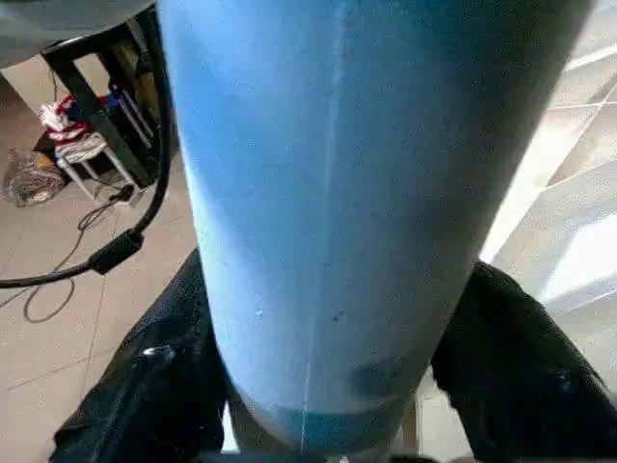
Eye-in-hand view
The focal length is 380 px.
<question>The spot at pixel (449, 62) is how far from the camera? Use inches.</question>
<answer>around 1.5 inches</answer>
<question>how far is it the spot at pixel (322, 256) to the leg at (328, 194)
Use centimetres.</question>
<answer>around 0.9 centimetres</answer>
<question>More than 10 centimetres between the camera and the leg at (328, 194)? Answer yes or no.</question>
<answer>no</answer>
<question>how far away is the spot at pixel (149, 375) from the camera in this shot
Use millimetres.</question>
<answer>around 60 millimetres</answer>
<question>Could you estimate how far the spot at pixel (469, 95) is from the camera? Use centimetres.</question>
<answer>around 4.0 centimetres</answer>
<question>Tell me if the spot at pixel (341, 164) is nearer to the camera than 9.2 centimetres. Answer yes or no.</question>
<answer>yes</answer>
